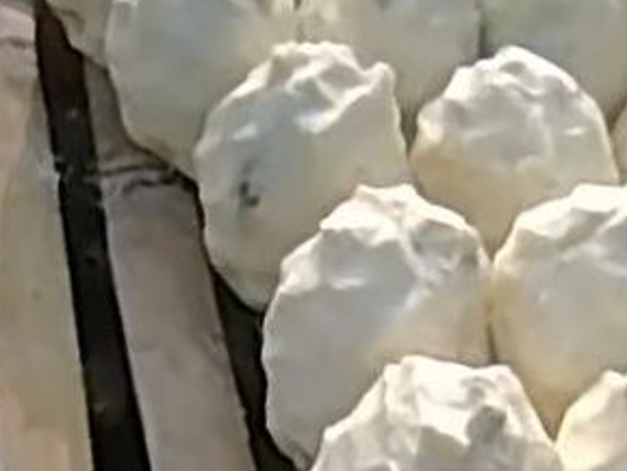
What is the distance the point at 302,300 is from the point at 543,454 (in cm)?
11.0

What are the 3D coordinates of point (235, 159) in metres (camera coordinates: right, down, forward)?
(-0.031, -0.030, 0.657)

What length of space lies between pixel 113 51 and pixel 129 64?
1.1 cm

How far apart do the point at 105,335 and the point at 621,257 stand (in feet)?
0.732

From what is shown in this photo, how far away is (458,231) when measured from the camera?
1.963 feet

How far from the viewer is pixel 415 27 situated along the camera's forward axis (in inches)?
27.32

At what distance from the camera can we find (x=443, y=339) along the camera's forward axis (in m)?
0.591

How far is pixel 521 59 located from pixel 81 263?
206mm

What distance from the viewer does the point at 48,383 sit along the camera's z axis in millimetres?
670

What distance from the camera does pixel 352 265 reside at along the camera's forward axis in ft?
1.933

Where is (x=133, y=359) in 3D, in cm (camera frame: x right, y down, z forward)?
(-7.3, 5.0, 67.9)

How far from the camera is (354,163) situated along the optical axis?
25.24 inches

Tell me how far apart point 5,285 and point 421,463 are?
9.73 inches

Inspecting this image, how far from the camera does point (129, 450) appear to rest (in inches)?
26.01

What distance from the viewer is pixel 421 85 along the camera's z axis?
2.294 ft

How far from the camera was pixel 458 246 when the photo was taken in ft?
1.960

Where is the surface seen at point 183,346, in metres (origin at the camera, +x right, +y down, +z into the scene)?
(-0.053, 0.045, 0.682)
